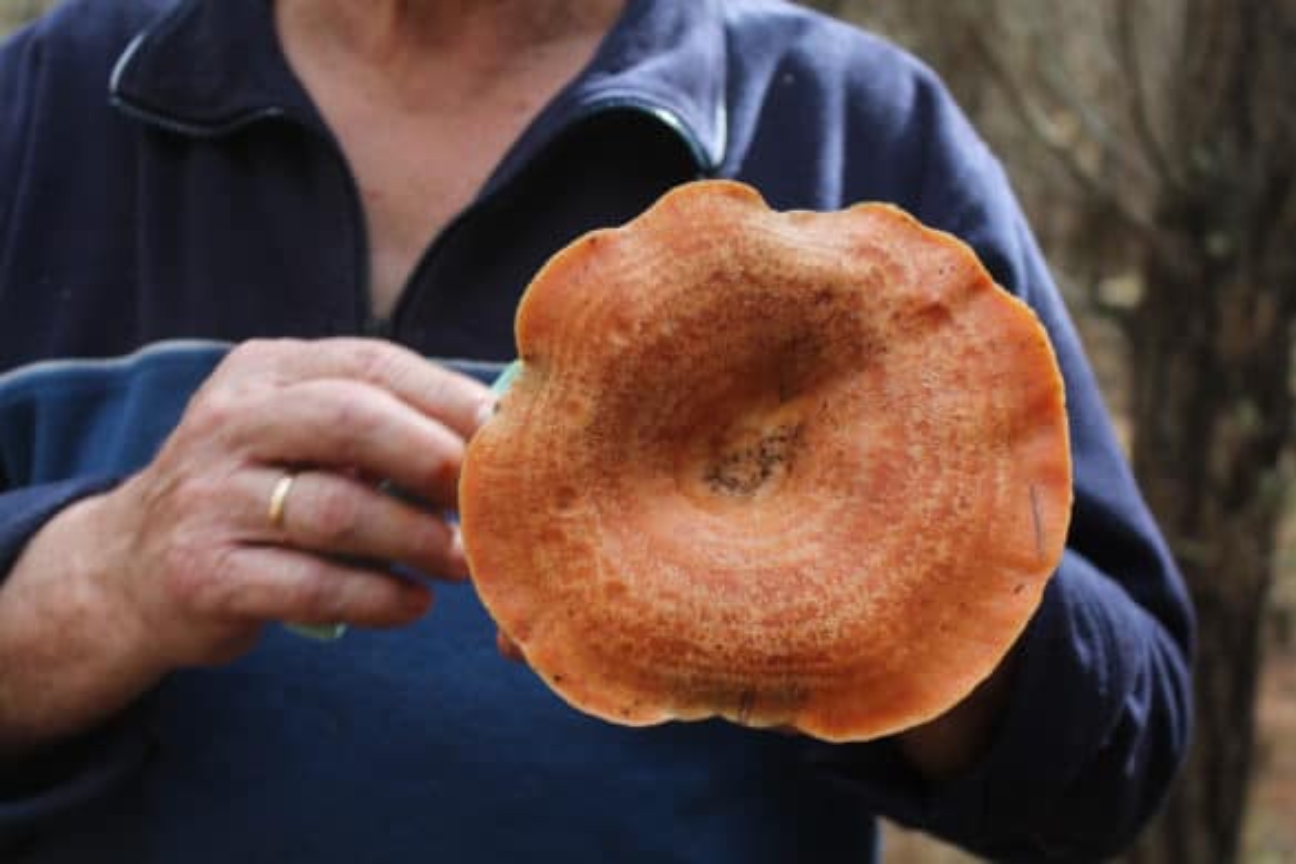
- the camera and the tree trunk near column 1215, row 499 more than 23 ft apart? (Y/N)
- N.
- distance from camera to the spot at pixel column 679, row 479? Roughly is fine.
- About 5 ft.
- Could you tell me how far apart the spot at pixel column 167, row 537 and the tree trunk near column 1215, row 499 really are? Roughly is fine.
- About 5 ft.
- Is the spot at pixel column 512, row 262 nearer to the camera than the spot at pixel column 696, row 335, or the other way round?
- The spot at pixel column 696, row 335.
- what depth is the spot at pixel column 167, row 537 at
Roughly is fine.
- About 5 ft.
